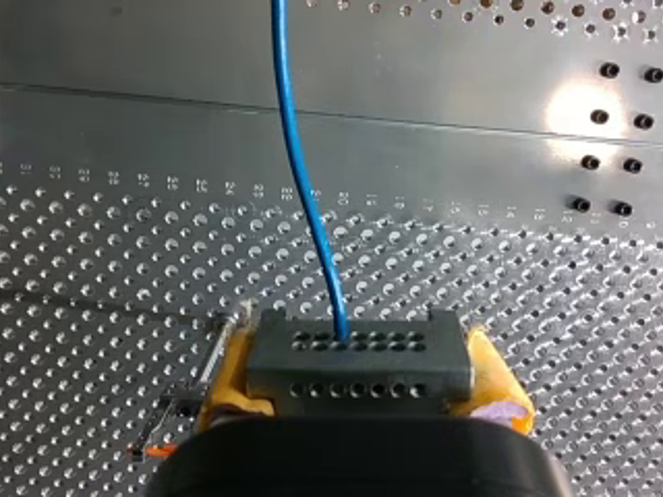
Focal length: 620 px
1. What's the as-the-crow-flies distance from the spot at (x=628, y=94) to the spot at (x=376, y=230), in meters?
My estimate is 0.19 meters.
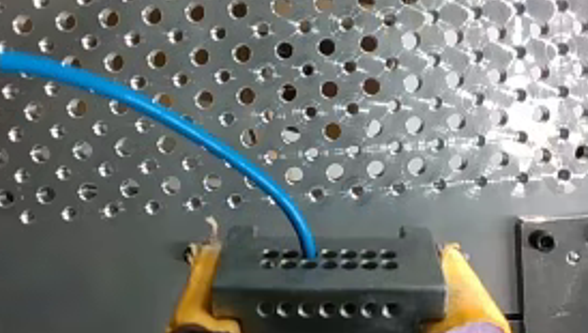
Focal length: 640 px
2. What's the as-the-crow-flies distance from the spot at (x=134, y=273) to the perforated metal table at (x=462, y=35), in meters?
My estimate is 0.20 meters.
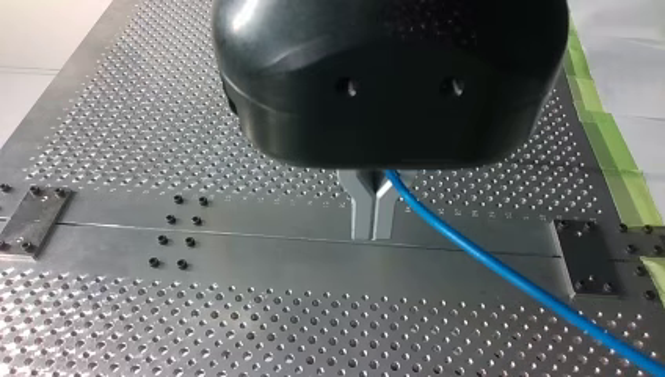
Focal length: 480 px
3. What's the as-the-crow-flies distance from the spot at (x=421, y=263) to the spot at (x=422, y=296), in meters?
My estimate is 0.04 meters.
